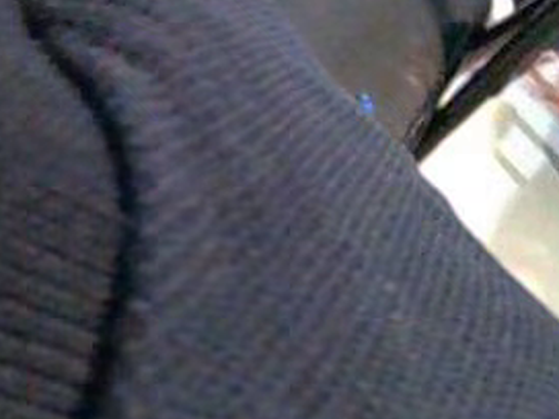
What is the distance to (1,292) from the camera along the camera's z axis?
6.6cm

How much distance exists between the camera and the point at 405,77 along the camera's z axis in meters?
0.64

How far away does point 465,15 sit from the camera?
709mm

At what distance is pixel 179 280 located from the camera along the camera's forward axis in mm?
70

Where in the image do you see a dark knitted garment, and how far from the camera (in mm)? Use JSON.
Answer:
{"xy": [13, 278], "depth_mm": 67}

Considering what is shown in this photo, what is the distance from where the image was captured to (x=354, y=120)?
8.6cm

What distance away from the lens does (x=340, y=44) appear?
614mm

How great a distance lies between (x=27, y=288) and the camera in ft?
0.22

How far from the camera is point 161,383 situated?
69 mm
